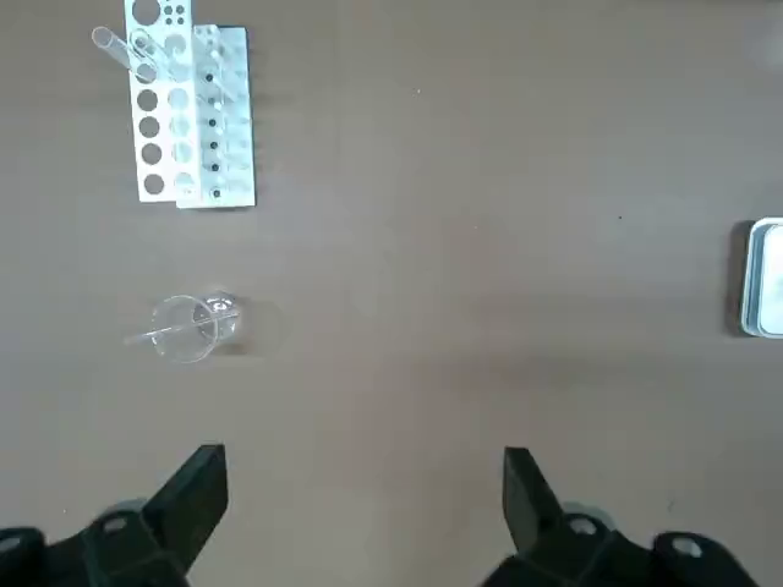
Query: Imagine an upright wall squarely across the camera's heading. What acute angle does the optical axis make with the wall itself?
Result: 5 deg
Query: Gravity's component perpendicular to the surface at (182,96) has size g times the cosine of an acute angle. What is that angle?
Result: 3 deg
